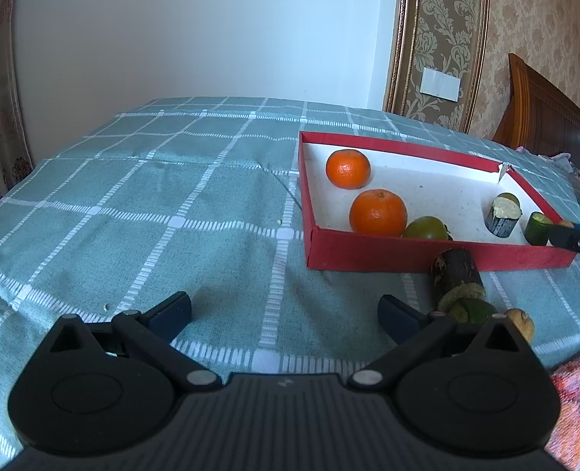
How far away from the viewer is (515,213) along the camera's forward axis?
21.5 centimetres

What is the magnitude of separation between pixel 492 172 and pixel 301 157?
29.8 cm

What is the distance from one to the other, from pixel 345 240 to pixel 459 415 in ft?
0.42

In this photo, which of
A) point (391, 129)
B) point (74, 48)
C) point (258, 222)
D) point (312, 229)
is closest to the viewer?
point (312, 229)

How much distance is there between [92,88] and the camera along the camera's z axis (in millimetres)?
620

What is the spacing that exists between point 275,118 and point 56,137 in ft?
2.61

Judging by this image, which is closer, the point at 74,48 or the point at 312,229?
the point at 312,229

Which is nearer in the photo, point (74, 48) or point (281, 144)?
point (281, 144)

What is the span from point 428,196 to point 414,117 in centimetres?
67.6

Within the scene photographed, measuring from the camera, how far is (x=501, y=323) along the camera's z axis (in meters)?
0.07

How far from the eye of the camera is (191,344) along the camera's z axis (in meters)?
0.13

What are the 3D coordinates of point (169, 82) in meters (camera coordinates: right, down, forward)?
(-0.349, -0.443, 0.685)

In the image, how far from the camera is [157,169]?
27.8cm

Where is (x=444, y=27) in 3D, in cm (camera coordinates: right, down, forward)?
(49.8, -65.7, 61.6)

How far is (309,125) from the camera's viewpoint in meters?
0.44

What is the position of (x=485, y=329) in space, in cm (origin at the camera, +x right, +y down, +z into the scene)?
(6.5, 3.2, 7.4)

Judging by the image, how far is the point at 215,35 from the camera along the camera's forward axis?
2.072 ft

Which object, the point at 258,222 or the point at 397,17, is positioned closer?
the point at 258,222

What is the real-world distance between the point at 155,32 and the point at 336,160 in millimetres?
730

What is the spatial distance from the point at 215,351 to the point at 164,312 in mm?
37

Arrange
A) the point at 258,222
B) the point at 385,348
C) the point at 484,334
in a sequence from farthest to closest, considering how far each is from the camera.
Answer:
the point at 258,222 → the point at 385,348 → the point at 484,334

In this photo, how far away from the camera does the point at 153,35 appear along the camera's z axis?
1.917 ft

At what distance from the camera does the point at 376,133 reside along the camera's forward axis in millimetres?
447
